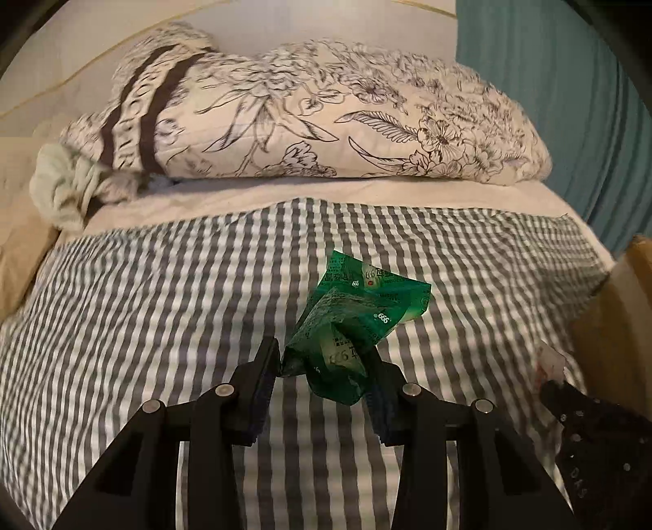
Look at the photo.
Would you say point (210, 175) or point (306, 449) is farther from the camera? Tell me briefly.
Probably point (210, 175).
What's the camera's distance to point (190, 241)? Round it. Tell me briefly.
Roughly 28 centimeters.
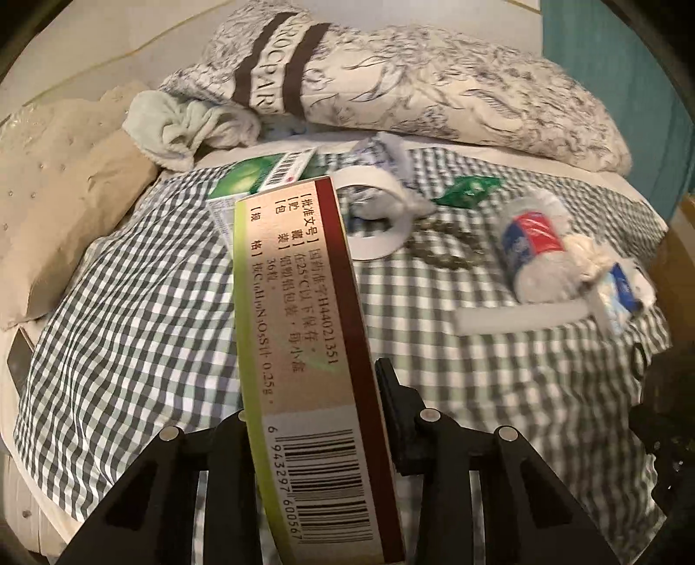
Would you say point (443, 322) or point (199, 184) is farther from the camera? Tell me briefly.
Probably point (199, 184).
What's the camera's distance to point (192, 212)? Round it. Tell me briefly.
Roughly 31 centimeters.
